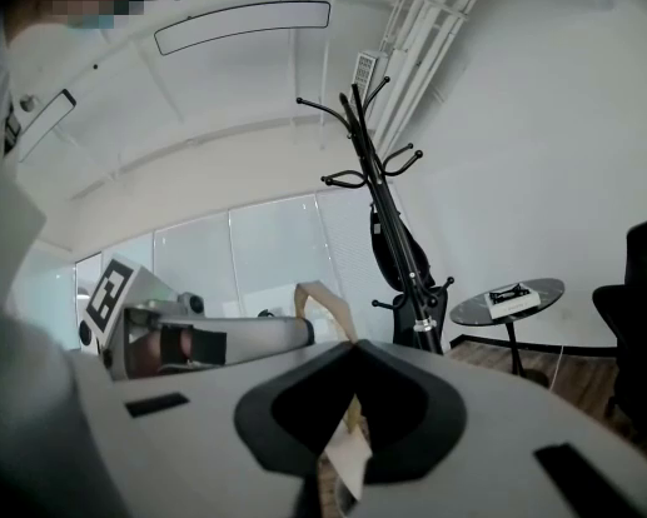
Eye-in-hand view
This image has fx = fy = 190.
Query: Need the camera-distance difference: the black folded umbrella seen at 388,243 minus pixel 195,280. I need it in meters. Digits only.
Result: -1.6
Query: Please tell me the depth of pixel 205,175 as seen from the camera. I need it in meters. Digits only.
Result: 2.3
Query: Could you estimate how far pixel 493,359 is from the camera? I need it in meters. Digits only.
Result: 1.3
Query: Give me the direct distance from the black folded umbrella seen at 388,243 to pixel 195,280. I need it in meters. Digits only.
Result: 2.3
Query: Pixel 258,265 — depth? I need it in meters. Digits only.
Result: 2.1
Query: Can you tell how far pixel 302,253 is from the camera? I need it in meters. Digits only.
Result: 2.1
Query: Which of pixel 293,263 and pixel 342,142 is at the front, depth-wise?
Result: pixel 293,263
